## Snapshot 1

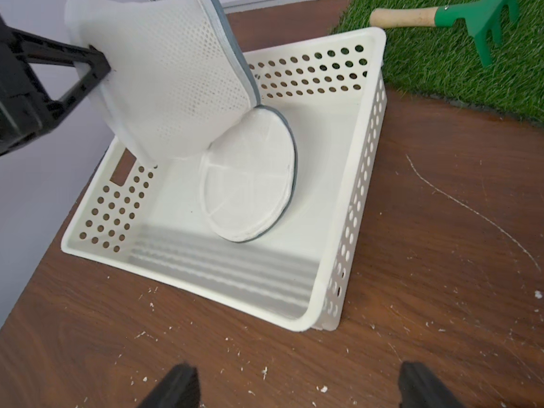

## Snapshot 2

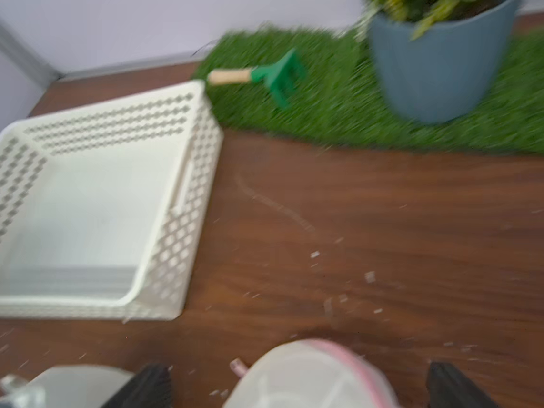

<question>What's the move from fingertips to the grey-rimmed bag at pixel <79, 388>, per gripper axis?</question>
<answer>left 145 mm, down 120 mm and forward 80 mm</answer>
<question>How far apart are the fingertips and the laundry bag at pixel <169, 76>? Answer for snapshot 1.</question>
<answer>about 289 mm</answer>
